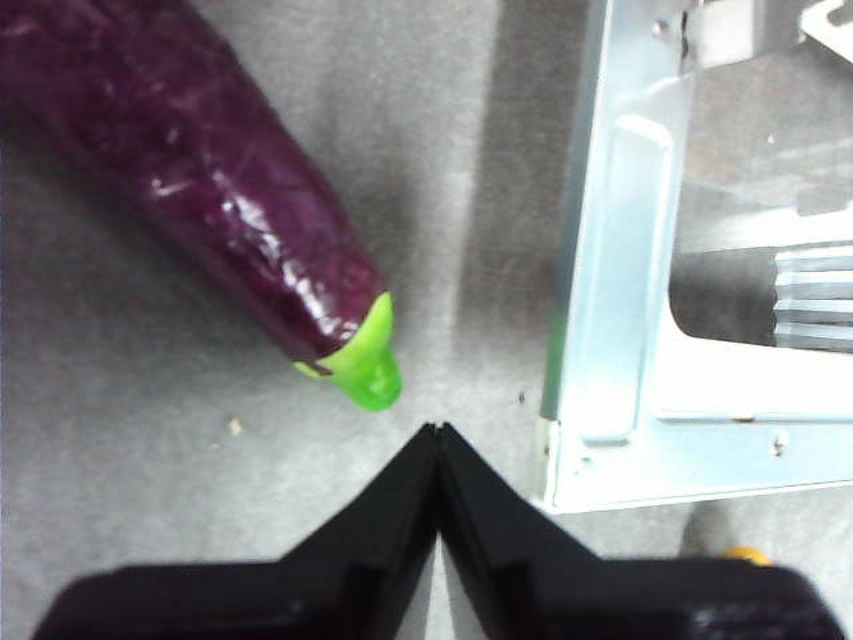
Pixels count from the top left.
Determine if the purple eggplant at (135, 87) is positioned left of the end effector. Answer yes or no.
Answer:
yes
